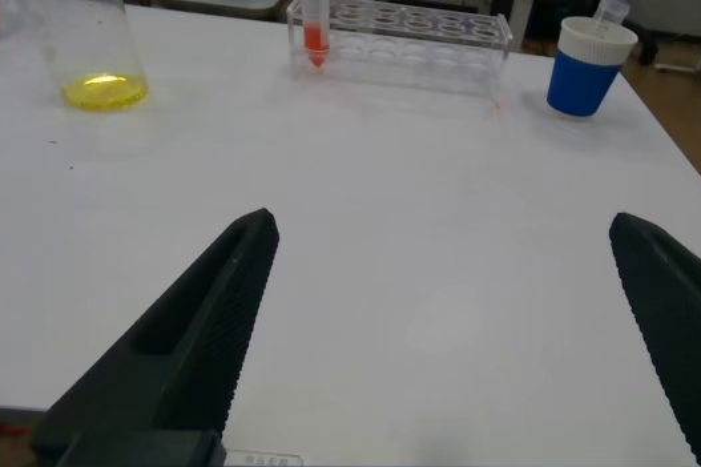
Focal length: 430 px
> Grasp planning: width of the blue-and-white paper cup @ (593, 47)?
About 0.063 m across.
